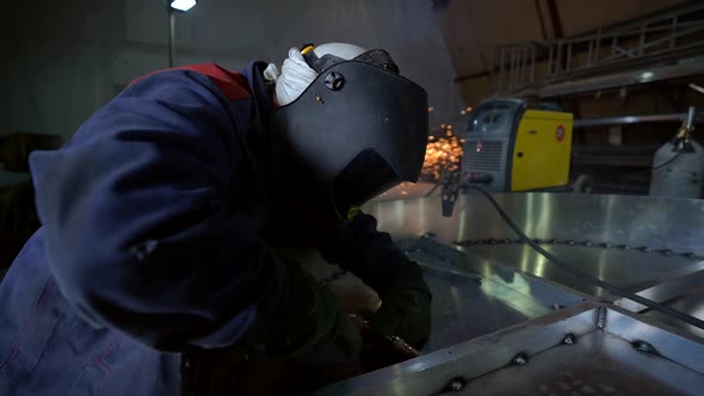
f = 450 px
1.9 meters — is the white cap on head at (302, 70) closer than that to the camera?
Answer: yep
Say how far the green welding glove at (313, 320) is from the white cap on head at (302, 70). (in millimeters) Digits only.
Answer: 426
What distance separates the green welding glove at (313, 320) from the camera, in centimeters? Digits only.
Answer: 69.8
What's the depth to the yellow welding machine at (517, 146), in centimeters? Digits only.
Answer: 245.6
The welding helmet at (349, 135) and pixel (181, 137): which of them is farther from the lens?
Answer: welding helmet at (349, 135)
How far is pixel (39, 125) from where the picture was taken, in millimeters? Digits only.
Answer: 2769
